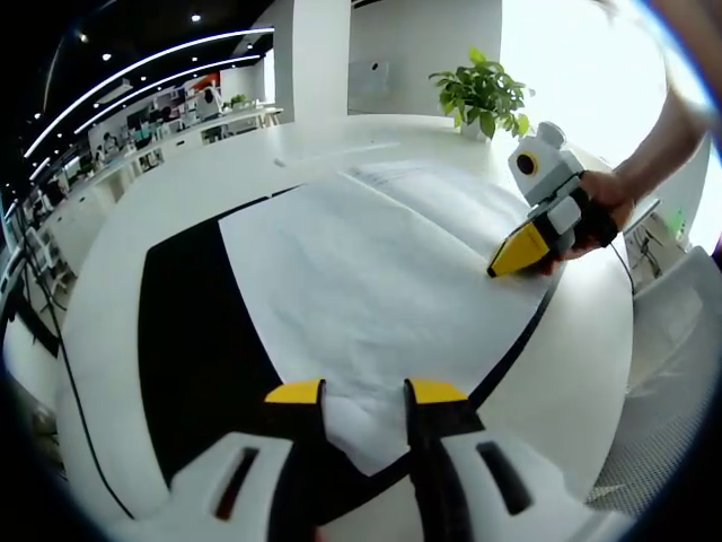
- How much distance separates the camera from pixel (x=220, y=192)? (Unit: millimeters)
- 313 mm
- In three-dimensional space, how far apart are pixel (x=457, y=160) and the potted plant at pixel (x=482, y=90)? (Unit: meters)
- 0.432 m
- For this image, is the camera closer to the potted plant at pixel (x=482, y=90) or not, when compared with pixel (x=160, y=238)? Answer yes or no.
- no
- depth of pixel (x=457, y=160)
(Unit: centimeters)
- 44.6 cm
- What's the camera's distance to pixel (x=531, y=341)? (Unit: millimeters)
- 140 mm
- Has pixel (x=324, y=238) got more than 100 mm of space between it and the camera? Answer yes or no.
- yes
